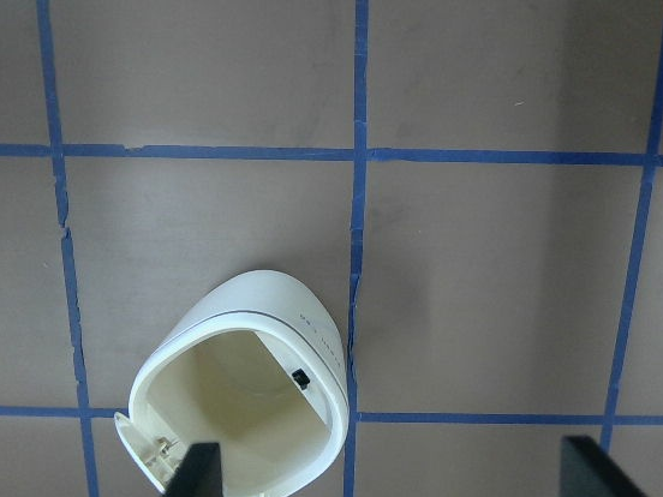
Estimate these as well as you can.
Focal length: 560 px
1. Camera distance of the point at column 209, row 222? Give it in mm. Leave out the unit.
464
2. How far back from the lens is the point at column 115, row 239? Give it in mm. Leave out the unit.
470
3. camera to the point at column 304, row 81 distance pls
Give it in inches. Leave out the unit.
17.0
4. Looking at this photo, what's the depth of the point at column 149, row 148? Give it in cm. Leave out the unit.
44.9
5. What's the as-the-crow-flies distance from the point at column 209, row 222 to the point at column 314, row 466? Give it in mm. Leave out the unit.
212
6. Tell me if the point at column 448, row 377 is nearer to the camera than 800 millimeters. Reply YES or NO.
YES
